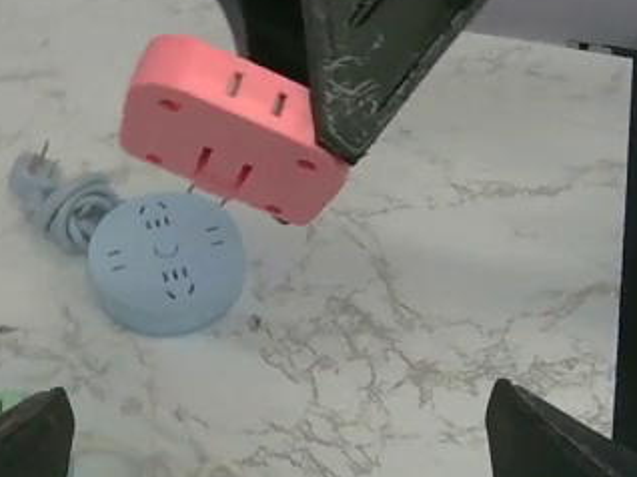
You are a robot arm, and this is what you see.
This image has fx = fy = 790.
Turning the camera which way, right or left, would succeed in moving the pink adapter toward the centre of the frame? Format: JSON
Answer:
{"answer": "left"}
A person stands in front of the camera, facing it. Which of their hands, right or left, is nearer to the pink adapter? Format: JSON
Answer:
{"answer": "right"}
